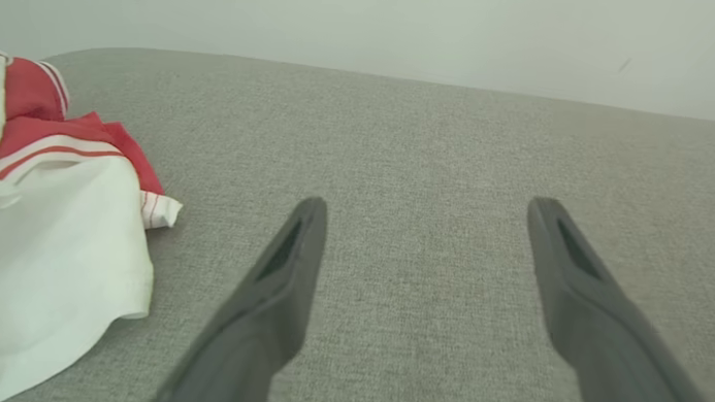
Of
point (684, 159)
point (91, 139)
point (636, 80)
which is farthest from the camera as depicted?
point (636, 80)

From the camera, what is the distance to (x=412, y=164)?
32.5 centimetres

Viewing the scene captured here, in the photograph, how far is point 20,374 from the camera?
0.671 ft

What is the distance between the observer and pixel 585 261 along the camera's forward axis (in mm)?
87

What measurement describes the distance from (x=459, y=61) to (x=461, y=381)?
19.45 inches

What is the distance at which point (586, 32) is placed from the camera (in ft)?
1.91

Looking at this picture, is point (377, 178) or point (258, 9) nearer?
point (377, 178)

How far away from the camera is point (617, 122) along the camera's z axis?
1.391 feet

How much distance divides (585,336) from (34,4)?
743 mm

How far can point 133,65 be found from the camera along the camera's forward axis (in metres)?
0.46

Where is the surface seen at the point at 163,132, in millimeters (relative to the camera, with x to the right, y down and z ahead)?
(-127, -46, 348)

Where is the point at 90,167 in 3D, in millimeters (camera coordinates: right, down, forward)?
(-127, -16, 254)

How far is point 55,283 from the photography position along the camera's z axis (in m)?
0.22

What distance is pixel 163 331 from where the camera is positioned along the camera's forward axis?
221 millimetres

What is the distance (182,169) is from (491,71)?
0.44 meters

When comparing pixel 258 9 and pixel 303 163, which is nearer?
pixel 303 163

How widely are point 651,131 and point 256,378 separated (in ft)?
1.46

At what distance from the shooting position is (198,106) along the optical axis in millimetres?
382

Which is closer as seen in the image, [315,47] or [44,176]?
[44,176]

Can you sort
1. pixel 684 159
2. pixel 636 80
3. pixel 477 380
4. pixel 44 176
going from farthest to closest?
pixel 636 80 → pixel 684 159 → pixel 44 176 → pixel 477 380

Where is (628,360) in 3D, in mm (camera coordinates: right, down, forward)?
(39, 23, 68)

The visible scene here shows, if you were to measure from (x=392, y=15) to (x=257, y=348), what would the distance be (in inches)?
22.77

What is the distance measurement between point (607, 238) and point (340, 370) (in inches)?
6.95
